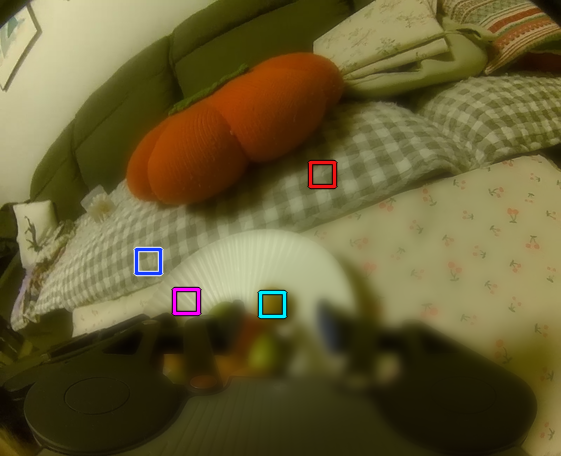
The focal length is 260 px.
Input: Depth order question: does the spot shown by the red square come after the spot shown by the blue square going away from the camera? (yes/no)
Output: No.
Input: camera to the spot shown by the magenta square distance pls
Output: 25.0 centimetres.
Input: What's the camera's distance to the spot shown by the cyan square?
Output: 20.7 centimetres.
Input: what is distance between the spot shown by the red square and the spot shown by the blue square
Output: 26.2 centimetres.
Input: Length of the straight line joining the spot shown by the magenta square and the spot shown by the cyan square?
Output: 10.1 centimetres.
